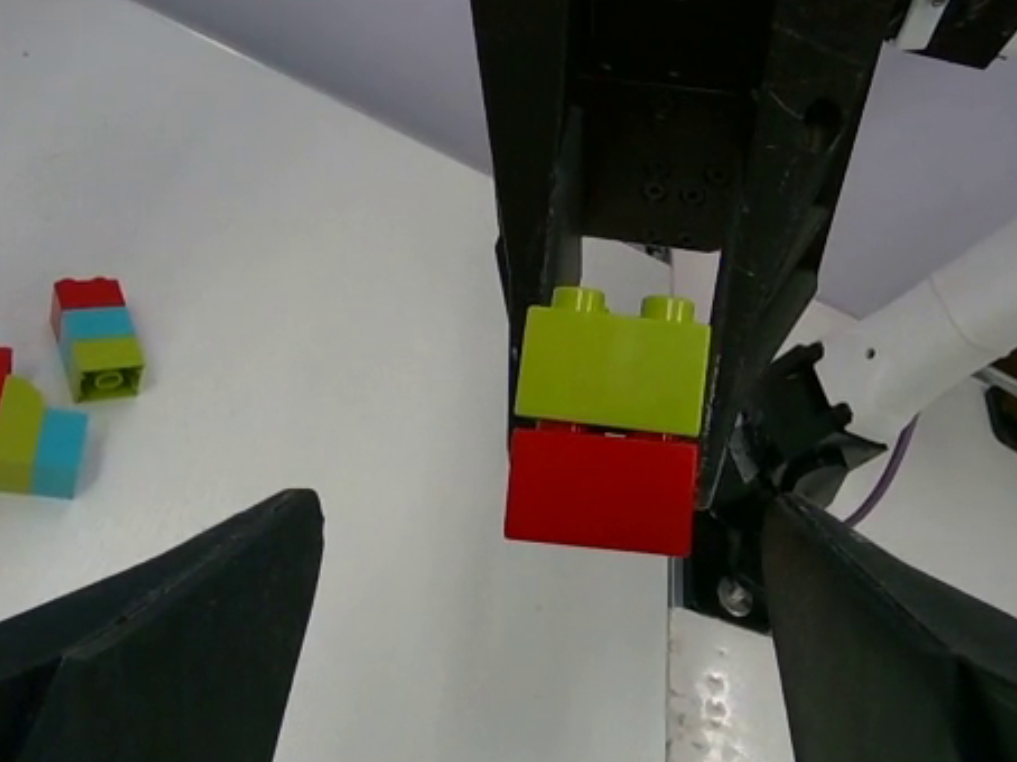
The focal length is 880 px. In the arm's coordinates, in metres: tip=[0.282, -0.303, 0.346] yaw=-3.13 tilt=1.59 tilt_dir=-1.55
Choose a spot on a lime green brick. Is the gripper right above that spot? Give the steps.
Lime green brick: at (599, 368)
Going straight down, the gripper lands at: (534, 509)
Gap right in the picture ≈ 0.001 m
Gap up in the picture ≈ 0.016 m
Picture right, in the arm's axes = (cos(yaw), sin(yaw)) = (cos(-3.13), sin(-3.13)) = (-1.000, -0.012)
Picture up, in the arm's axes = (-sin(yaw), cos(yaw)) = (0.012, -1.000)
Move = gap right · picture right + gap up · picture up = 0.001 · (-1.000, -0.012) + 0.016 · (0.012, -1.000) = (-0.001, -0.016) m
Target = tip + move = (0.282, -0.303) + (-0.001, -0.016) = (0.281, -0.319) m
Distance to move = √((-0.001)² + (-0.016)²) = 0.016 m
Lined up (within 0.02 m)? 0.016 < 0.02, so yes
